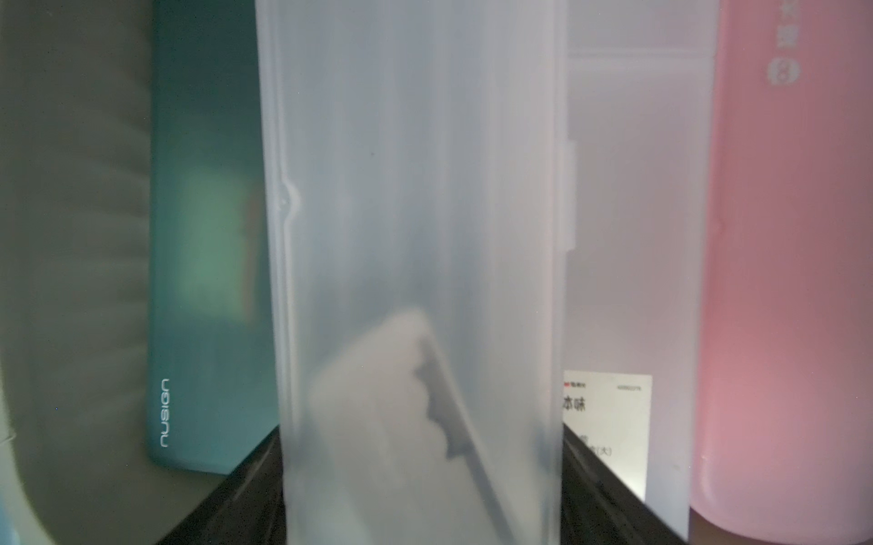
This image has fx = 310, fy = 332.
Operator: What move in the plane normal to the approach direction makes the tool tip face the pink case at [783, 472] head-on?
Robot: right 5.6 inches, then down 1.4 inches
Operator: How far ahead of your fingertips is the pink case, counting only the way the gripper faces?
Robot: 0.6 inches
